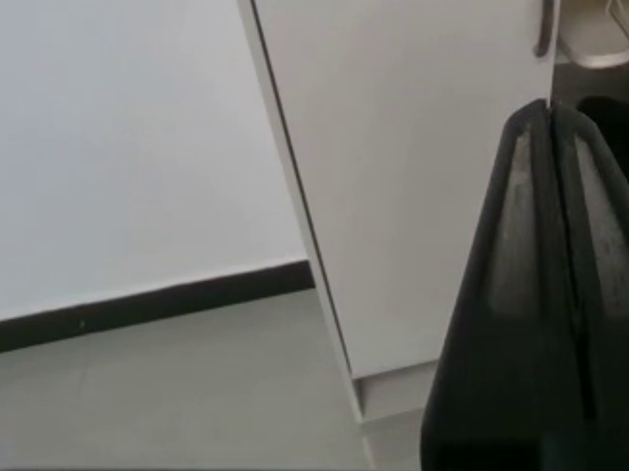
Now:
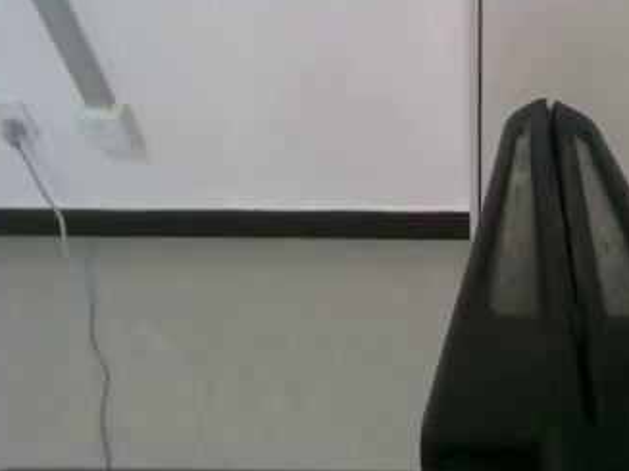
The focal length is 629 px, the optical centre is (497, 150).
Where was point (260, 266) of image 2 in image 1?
[89, 368]
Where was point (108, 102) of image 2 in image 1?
out of view
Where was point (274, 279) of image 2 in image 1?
[109, 380]
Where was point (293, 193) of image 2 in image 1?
[114, 278]
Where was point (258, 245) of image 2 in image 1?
[84, 343]
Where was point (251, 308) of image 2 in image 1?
[84, 421]
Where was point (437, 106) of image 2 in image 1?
[264, 155]
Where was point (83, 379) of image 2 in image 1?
out of view
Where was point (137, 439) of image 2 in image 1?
out of view
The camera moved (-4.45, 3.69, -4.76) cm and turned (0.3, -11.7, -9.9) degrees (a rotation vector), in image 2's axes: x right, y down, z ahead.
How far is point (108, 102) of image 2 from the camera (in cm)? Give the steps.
Match in image 1: out of view, so can't triangulate
Depth ≈ 89.9 cm
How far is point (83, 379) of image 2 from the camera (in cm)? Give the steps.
Match in image 1: out of view, so can't triangulate
Depth ≈ 92.2 cm
